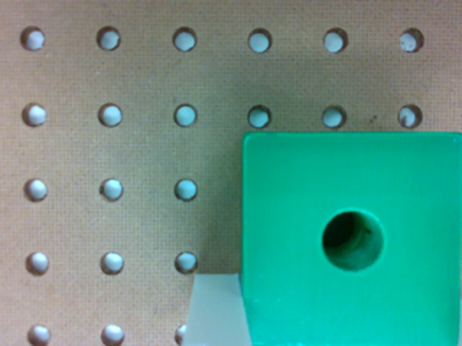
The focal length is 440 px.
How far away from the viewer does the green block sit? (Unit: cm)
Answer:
14 centimetres
